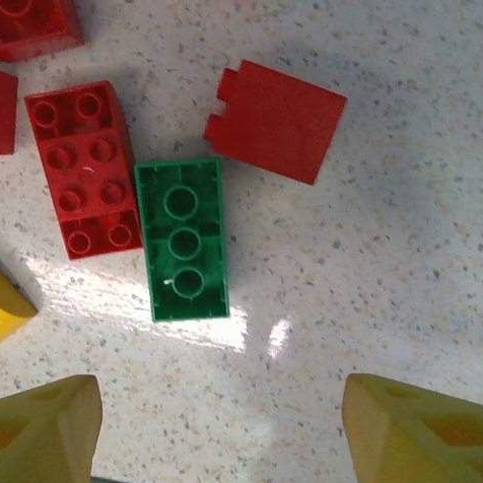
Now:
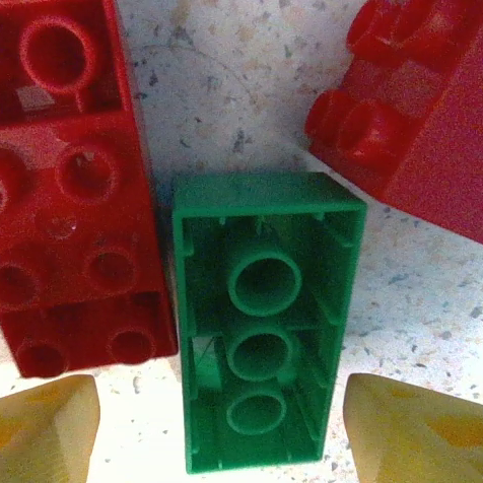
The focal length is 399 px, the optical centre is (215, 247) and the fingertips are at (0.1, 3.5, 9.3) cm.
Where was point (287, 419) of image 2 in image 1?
[206, 289]
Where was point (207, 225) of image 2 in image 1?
[152, 175]
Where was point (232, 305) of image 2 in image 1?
[167, 215]
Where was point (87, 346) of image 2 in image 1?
[100, 239]
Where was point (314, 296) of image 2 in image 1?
[213, 216]
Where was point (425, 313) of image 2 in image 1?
[302, 244]
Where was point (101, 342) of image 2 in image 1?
[107, 235]
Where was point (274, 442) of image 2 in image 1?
[201, 304]
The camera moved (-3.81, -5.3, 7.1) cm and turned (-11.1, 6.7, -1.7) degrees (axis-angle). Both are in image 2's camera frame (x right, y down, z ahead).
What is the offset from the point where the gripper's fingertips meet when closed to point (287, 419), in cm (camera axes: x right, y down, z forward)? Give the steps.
Same point in image 1: (206, 289)
Lens distortion: small
With the camera's turn undone = (206, 289) rotated by (11.1, -6.7, 1.7) degrees = (159, 210)
Parallax in y = 210 − 419 = -209 px
Pixels from centre = 210 − 247 = -37 px
Depth = (focal length × move down − pixels from centre × move ahead) / parallax = (399 × (-5.3) − (-37) × 7.1) / (-209) = (-2114.7 − (-262.7)) / (-209) = -1852 / (-209) = 8.9 cm
Right of the camera = (x − centre x) × depth / focal length = (287 − 215) × 8.9 / 399 = 1.6 cm
Down from the camera = (y − centre y) × depth / focal length = (419 − 247) × 8.9 / 399 = 3.8 cm
From the fingertips = (right, down, depth) − fingertips = (1.6, 3.8, 8.9) − (0.1, 3.5, 9.3) = (1.5, 0.3, -0.4) cm
Between the fingers? yes
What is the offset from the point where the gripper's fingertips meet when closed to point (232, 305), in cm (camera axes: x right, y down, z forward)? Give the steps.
Same point in image 1: (167, 215)
Lens distortion: small
With the camera's turn undone = (167, 215) rotated by (11.1, -6.7, 1.7) degrees = (118, 131)
Parallax in y = 131 − 305 = -174 px
Pixels from centre = 131 − 247 = -116 px
Depth = (focal length × move down − pixels from centre × move ahead) / parallax = (399 × (-5.3) − (-116) × 7.1) / (-174) = (-2114.7 − (-823.6)) / (-174) = -1291.1 / (-174) = 7.4 cm
Right of the camera = (x − centre x) × depth / focal length = (232 − 215) × 7.4 / 399 = 0.3 cm
Down from the camera = (y − centre y) × depth / focal length = (305 − 247) × 7.4 / 399 = 1.1 cm
From the fingertips = (right, down, depth) − fingertips = (0.3, 1.1, 7.4) − (0.1, 3.5, 9.3) = (0.2, -2.4, -1.9) cm
Between the fingers? no
